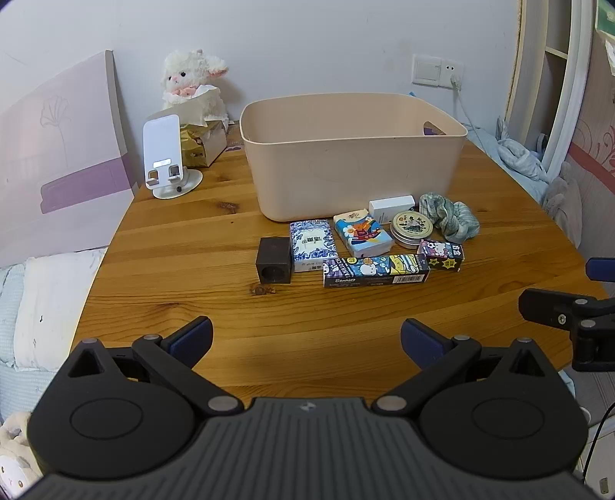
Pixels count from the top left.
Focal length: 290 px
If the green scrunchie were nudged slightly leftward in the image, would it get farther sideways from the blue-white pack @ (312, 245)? no
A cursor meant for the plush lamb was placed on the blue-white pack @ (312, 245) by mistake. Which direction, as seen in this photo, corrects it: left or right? left
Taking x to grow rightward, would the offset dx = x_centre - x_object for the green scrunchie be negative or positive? negative
